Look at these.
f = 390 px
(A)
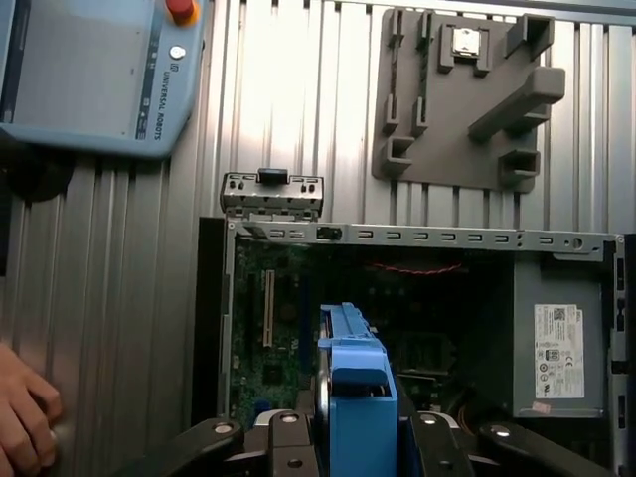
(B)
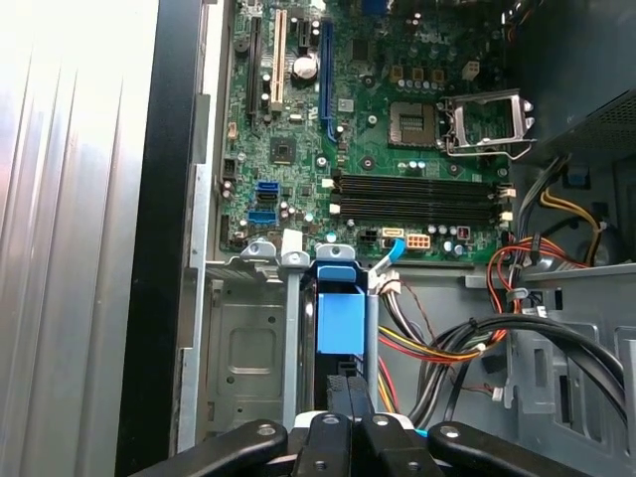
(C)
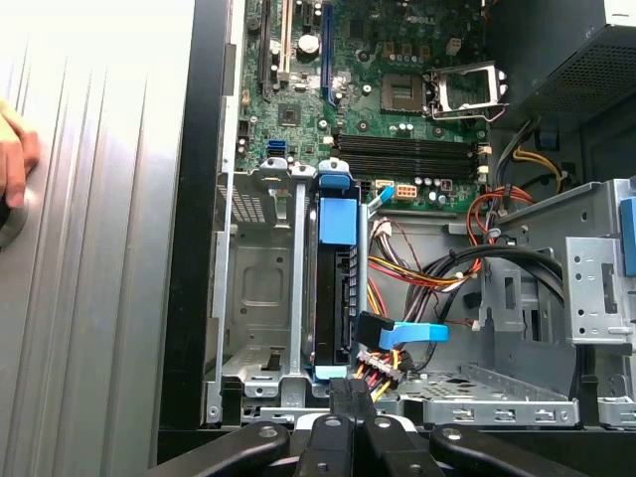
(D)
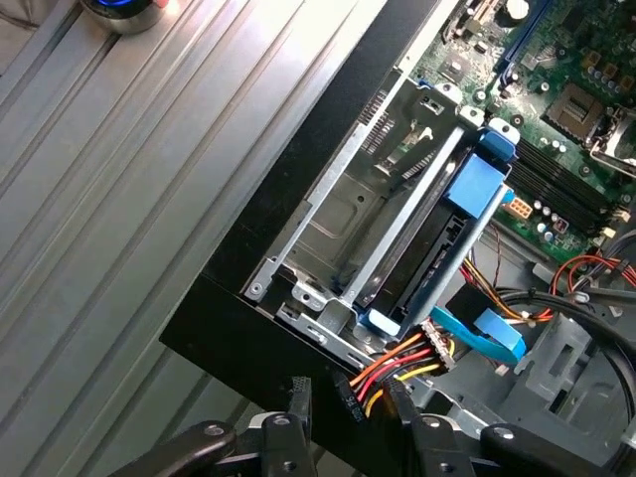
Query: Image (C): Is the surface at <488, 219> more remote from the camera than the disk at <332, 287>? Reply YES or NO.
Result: YES
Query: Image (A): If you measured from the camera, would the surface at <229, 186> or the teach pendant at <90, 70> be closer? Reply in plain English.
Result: Should be the surface at <229, 186>.
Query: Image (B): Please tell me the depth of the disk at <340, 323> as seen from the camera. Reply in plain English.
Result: I'd estimate 173 mm.
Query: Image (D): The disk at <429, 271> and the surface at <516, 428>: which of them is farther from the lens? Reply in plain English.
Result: the disk at <429, 271>
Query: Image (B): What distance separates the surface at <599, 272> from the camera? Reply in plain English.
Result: Close to 231 mm.
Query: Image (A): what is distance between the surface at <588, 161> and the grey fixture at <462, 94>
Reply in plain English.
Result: I get 186 mm.
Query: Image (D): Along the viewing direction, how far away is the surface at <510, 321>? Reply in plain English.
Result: Depth: 320 mm.
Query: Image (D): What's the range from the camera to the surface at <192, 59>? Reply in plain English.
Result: Approximately 348 mm.
